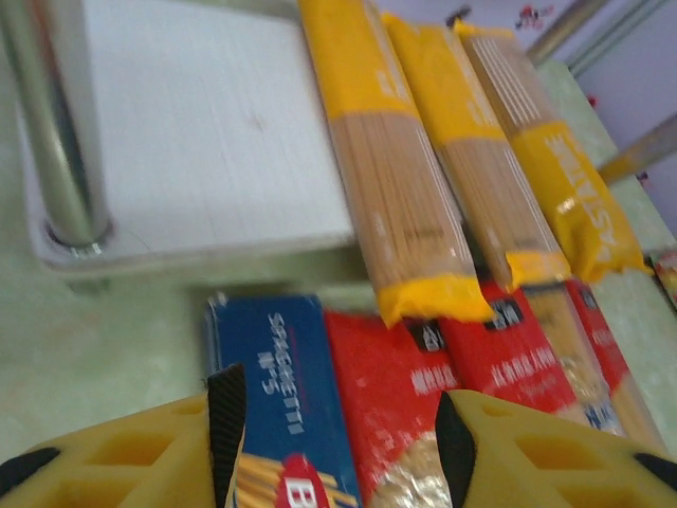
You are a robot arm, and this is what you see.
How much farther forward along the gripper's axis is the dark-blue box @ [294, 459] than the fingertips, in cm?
7.2
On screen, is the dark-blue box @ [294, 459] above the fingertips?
no
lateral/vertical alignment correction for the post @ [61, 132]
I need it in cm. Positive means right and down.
[-8.8, -4.3]
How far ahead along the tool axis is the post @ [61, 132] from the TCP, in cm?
6.0
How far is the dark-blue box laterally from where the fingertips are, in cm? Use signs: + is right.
-2.6
